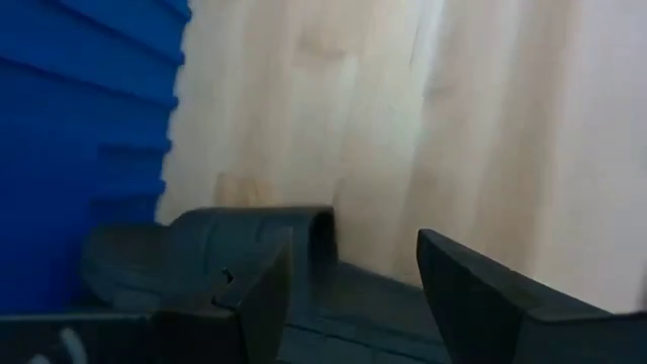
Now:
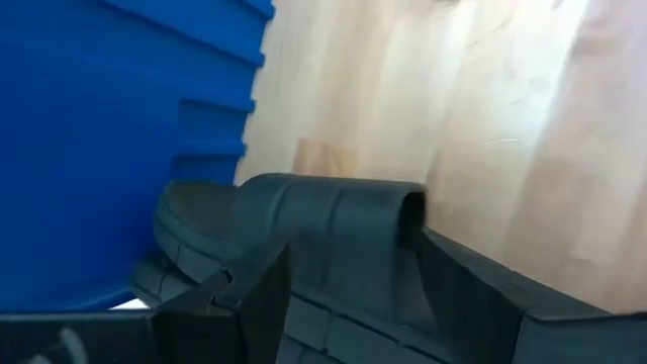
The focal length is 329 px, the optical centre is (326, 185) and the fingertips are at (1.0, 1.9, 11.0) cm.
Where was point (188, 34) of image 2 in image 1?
[104, 86]
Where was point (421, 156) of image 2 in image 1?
[325, 181]
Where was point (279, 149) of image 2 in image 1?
[199, 184]
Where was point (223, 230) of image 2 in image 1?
[158, 266]
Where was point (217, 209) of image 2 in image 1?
[150, 248]
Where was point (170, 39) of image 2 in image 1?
[87, 92]
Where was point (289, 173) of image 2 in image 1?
[213, 207]
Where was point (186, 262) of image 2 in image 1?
[122, 300]
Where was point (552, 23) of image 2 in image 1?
[410, 74]
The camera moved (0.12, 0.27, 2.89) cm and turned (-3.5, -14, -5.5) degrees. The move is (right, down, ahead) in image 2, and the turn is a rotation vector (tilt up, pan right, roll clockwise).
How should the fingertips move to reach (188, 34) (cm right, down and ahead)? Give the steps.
In image 1: (104, 86)
Lens distortion: small
With the camera's turn undone = (104, 86) rotated by (3.5, 14, 5.5) degrees = (213, 61)
Disparity in y = 61 - 34 = 27 px
Pixels from centre = 61 - 185 = -124 px
Depth = (focal length · move down - pixels from centre · move ahead) / disparity = (329 · 0.27 - (-124) · 2.89) / 27 = (88.83 - (-358.36)) / 27 = 447.19 / 27 = 16.6 cm
Right of the camera = (x - centre x) · depth / focal length = (188 - 326) · 16.6 / 329 = -7.0 cm
Down from the camera = (y - centre y) · depth / focal length = (34 - 185) · 16.6 / 329 = -7.6 cm
Offset = (right, down, depth) - fingertips = (-7.0, -7.6, 16.6) - (1.0, 1.9, 11.0) = (-8.0, -9.5, 5.6) cm
Would closing now pinch that exact spot? no
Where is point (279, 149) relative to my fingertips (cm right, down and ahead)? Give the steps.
In image 1: (199, 184)
Lens distortion: small
With the camera's turn undone = (199, 184) rotated by (3.5, 14, 5.5) degrees = (286, 157)
Disparity in y = 157 - 149 = 8 px, too small to triangulate
Depth by eye ≈ 22.6 cm
Right of the camera = (x - centre x) · depth / focal length = (279 - 326) · 22.6 / 329 = -3.2 cm
Down from the camera = (y - centre y) · depth / focal length = (149 - 185) · 22.6 / 329 = -2.5 cm
Offset = (right, down, depth) - fingertips = (-3.2, -2.5, 22.6) - (1.0, 1.9, 11.0) = (-4.2, -4.4, 11.6) cm
Would closing now pinch that exact spot? no
